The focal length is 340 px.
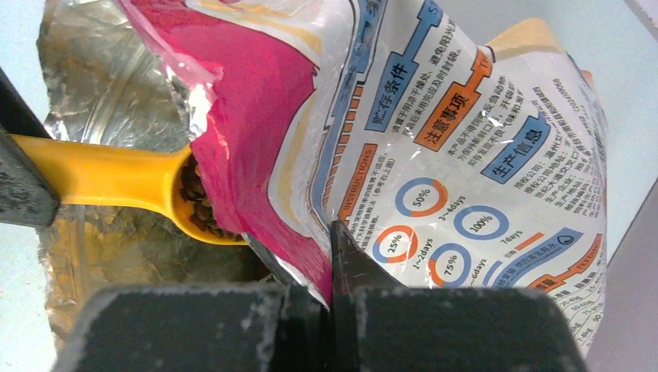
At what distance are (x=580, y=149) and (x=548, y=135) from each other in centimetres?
2.3

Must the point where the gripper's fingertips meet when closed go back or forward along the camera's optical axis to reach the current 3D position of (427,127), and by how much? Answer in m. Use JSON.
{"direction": "forward", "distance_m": 0.029}

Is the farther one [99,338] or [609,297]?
[609,297]

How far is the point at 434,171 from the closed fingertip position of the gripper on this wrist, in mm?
79

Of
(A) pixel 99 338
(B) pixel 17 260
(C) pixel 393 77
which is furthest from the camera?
(B) pixel 17 260

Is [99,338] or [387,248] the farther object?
[387,248]

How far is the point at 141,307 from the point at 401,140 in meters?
0.17

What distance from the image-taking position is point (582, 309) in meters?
0.22

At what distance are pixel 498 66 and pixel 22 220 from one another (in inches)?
8.61

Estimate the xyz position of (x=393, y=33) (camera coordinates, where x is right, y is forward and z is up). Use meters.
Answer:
(0.027, 0.148, 0.068)

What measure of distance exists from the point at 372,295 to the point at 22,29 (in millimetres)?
315

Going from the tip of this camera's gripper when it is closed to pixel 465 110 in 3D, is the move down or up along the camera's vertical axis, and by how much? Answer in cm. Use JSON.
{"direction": "up", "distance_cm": 5.7}

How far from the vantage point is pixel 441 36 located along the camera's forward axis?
0.15m

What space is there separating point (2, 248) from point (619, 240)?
0.62 m

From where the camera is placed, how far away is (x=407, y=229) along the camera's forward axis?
211 millimetres

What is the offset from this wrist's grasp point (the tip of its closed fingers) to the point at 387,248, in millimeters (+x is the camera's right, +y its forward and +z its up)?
(36, 65, -22)

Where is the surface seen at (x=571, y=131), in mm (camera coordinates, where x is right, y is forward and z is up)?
(128, 177, 30)

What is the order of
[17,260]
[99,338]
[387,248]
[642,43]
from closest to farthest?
[99,338]
[387,248]
[17,260]
[642,43]

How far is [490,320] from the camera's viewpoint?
0.105 feet

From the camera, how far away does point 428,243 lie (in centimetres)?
21.4

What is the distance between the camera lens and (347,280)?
3.22 inches

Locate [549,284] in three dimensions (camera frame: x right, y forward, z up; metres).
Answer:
(0.142, 0.216, -0.064)

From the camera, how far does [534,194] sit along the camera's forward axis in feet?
0.61

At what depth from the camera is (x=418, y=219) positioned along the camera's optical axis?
0.684 feet

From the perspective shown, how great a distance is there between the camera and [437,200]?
201 mm

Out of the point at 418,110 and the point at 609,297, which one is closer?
the point at 418,110

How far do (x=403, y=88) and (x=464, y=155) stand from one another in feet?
0.17
